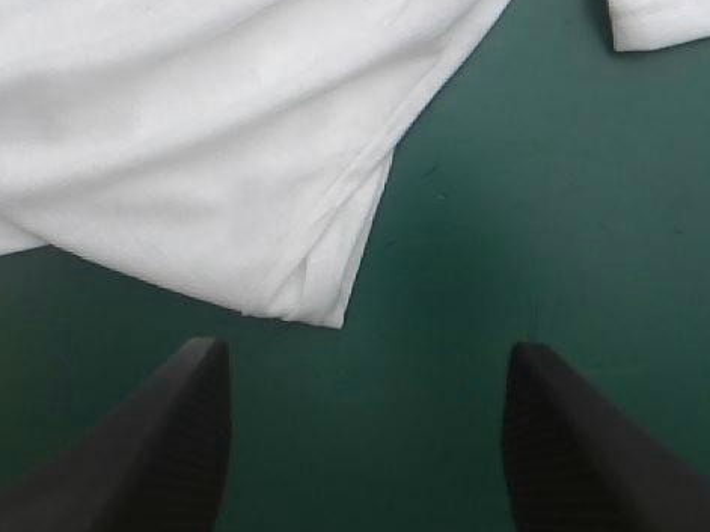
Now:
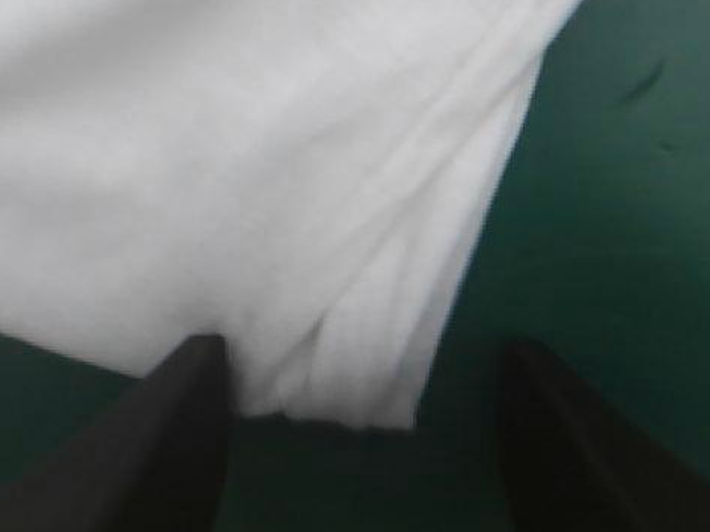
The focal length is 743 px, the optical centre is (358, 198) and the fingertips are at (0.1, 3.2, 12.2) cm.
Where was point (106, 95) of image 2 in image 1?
[215, 164]
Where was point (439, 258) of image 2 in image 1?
[353, 235]
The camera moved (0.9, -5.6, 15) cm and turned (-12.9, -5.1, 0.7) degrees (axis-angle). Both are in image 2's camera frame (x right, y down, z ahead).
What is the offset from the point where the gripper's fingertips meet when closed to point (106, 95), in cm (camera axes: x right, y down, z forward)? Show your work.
Same point in image 1: (215, 164)
Lens distortion: small
With the camera's turn undone = (215, 164) rotated by (12.9, 5.1, -0.7) degrees = (278, -5)
Parallax in x = 278 − 106 = 172 px
Pixels from centre = 278 − 358 = -80 px
Depth = (focal length × move right − pixels from centre × move ahead) ÷ parallax = (743 × 0.9 − (-80) × 15) ÷ 172 = (668.7 − (-1200)) ÷ 172 = 1868.7 ÷ 172 = 10.9 cm
Right of the camera = (x − centre x) × depth ÷ focal length = (106 − 358) × 10.9 ÷ 743 = -3.7 cm
Down from the camera = (y − centre y) × depth ÷ focal length = (95 − 198) × 10.9 ÷ 743 = -1.5 cm
Offset = (right, down, depth) − fingertips = (-3.7, -1.5, 10.9) − (0.1, 3.2, 12.2) = (-3.8, -4.7, -1.3) cm
Would the fingertips close on that exact spot? no
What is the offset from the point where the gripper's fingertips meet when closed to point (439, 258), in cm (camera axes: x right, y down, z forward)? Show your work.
Same point in image 1: (353, 235)
Lens distortion: small
With the camera's turn undone = (353, 235) rotated by (12.9, 5.1, -0.7) degrees = (419, 66)
Parallax in y = 66 − 258 = -192 px
Pixels from centre = 66 − 198 = -132 px
Depth = (focal length × move down − pixels from centre × move ahead) ÷ parallax = (743 × (-5.6) − (-132) × 15) ÷ (-192) = (-4160.8 − (-1980)) ÷ (-192) = -2180.8 ÷ (-192) = 11.4 cm
Right of the camera = (x − centre x) × depth ÷ focal length = (439 − 358) × 11.4 ÷ 743 = 1.2 cm
Down from the camera = (y − centre y) × depth ÷ focal length = (258 − 198) × 11.4 ÷ 743 = 0.9 cm
Offset = (right, down, depth) − fingertips = (1.2, 0.9, 11.4) − (0.1, 3.2, 12.2) = (1.1, -2.3, -0.8) cm
Would the fingertips close on that exact spot? no
